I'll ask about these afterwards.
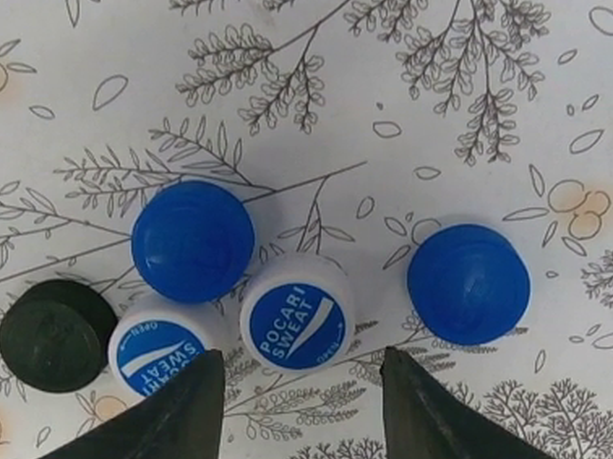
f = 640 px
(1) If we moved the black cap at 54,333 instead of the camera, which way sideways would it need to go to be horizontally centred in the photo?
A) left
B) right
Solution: B
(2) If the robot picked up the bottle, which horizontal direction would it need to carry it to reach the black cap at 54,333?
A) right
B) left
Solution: B
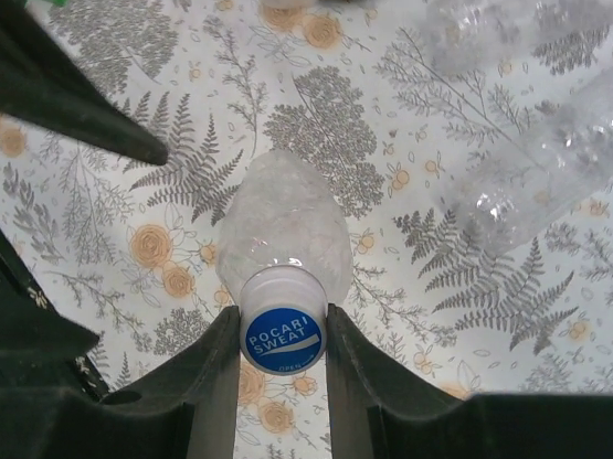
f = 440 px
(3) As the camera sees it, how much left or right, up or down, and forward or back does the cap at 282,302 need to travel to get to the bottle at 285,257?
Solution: right 0.000 meters, up 0.014 meters and forward 0.028 meters
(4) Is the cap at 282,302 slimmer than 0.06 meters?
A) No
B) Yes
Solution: B
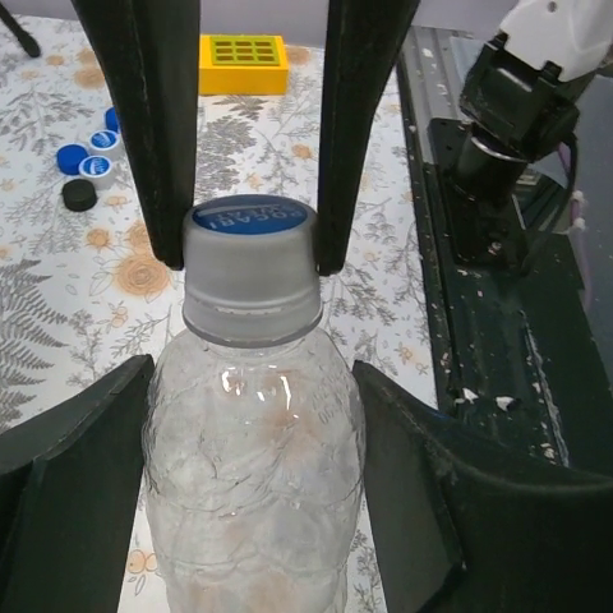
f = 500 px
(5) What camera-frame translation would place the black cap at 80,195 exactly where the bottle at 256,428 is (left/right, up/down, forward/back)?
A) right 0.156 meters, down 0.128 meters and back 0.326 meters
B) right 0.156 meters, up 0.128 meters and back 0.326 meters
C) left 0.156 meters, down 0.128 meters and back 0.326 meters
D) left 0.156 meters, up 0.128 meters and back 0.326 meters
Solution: A
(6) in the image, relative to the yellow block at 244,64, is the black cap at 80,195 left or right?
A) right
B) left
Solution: B
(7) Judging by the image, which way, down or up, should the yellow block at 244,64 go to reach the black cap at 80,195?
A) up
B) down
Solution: B
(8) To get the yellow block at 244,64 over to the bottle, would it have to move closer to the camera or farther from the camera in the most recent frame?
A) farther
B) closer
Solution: B
